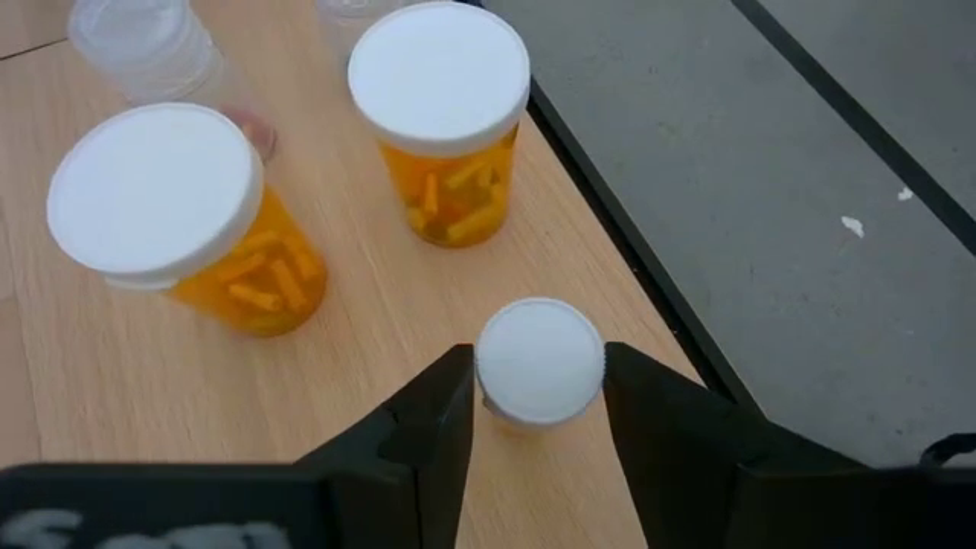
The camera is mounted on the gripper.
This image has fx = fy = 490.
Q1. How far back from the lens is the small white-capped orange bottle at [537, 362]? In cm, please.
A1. 9.5 cm

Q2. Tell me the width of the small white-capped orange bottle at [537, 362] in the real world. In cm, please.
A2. 2.5 cm

